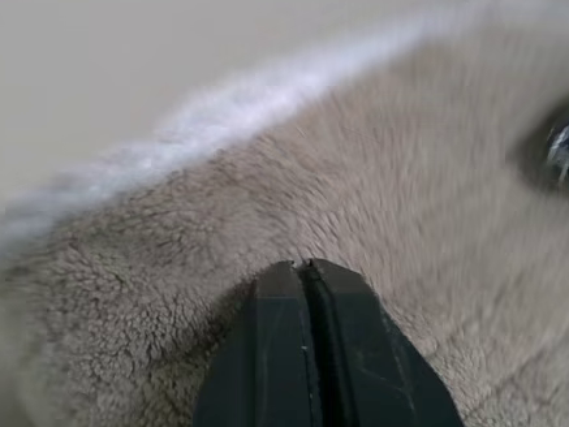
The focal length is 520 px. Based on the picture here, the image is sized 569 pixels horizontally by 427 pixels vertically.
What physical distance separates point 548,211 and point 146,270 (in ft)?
0.32

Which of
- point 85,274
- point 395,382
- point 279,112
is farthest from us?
point 279,112

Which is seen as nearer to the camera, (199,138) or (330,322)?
(330,322)

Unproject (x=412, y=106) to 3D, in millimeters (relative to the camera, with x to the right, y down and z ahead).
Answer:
(32, -27, 132)

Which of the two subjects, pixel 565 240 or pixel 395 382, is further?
pixel 565 240

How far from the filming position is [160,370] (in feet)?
0.28

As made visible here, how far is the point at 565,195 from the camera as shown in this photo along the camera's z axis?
13.3cm

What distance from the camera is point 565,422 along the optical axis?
89 millimetres

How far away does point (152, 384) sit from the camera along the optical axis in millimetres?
84

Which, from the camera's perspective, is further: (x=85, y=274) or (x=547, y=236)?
(x=547, y=236)

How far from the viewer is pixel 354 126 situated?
121mm

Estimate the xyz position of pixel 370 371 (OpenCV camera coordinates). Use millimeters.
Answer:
(11, 20, 66)

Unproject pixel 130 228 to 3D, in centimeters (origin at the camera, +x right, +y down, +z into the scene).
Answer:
(-2.9, 0.3, 9.6)

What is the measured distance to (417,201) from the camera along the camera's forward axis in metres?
0.12

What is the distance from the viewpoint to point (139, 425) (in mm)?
81

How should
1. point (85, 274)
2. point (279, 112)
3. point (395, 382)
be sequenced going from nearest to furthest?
point (395, 382)
point (85, 274)
point (279, 112)

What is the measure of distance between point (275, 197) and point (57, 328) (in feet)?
0.16

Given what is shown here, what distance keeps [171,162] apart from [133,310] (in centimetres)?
3.4

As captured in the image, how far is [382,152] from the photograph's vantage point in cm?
11.9

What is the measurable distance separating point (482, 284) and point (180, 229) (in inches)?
2.50

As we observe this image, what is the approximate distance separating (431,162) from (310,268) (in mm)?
54

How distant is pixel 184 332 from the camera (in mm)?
89

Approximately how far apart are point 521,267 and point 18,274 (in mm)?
103
